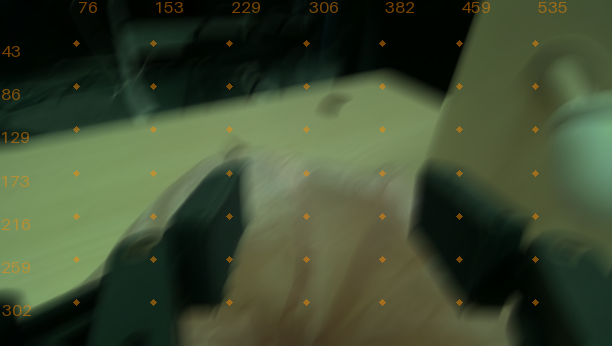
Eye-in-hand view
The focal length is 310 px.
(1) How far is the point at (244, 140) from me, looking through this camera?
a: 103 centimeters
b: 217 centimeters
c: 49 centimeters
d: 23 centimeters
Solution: c
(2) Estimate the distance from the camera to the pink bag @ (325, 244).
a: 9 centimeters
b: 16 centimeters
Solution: b
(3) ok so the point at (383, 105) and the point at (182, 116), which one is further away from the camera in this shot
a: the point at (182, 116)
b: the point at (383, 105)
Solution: b
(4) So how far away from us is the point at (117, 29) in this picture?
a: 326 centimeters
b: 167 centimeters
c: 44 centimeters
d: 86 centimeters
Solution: b
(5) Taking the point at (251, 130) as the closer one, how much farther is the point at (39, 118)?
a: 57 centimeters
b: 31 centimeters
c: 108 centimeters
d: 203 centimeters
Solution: c
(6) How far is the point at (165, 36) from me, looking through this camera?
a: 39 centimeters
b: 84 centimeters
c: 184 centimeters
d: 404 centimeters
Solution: c
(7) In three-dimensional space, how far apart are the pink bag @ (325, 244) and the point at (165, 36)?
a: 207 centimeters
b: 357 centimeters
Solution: a
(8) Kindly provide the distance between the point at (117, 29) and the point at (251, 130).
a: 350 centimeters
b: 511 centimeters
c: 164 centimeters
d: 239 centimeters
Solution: c
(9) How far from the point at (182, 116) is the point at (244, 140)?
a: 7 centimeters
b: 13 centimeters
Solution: b
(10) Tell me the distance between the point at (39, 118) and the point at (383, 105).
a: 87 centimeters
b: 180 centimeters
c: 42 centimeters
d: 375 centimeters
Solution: b
